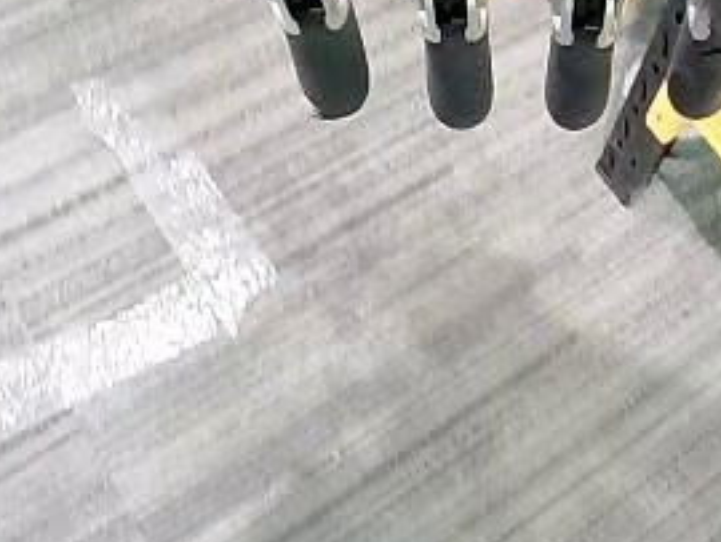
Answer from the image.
From where the picture was taken, pixel 84,12 is about 778 mm away.
From where the picture was taken, pixel 473,300 is about 655 mm away.
From where the picture was taken, pixel 335,471 is about 626 mm away.
From where the picture was taken, pixel 236,412 is about 647 mm away.
From where the picture was taken, pixel 441,52 is about 170 mm away.
From where the picture was taken, pixel 708,393 is about 612 mm away.
The vector from pixel 236,412 to pixel 335,471 has a length of 87 mm.
